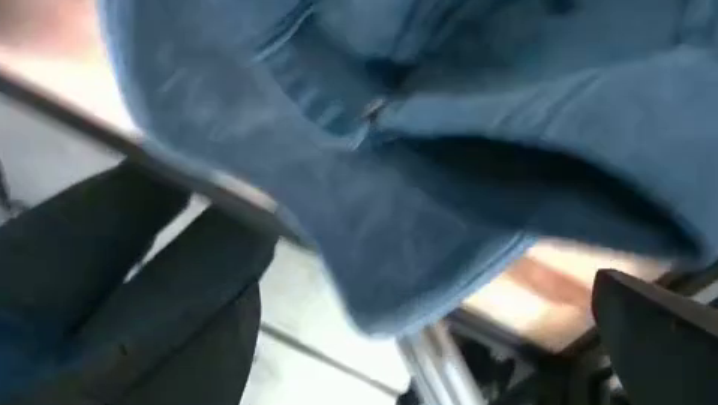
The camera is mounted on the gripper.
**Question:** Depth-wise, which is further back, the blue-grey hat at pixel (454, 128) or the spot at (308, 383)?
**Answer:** The spot at (308, 383)

